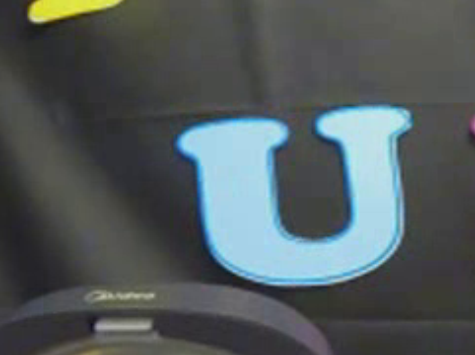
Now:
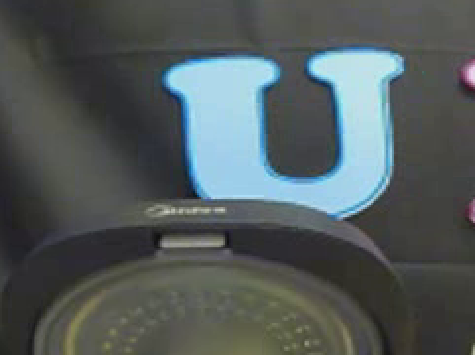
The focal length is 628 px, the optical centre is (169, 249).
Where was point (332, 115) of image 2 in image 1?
[341, 174]
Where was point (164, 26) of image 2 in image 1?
[175, 89]
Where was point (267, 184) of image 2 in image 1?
[280, 247]
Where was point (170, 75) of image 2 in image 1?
[183, 139]
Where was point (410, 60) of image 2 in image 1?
[418, 113]
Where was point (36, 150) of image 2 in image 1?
[58, 211]
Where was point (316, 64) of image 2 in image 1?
[324, 122]
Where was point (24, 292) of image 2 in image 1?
out of view
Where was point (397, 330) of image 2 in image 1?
out of view
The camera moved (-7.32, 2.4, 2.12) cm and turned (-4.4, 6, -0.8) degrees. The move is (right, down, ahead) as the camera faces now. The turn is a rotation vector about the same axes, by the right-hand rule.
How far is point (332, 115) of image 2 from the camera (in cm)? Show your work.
Match in image 1: (341, 174)
Lens distortion: too large to triangulate
Depth: about 81.4 cm
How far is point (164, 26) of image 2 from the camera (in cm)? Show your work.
Match in image 1: (175, 89)
Lens distortion: too large to triangulate
Depth: about 85.4 cm
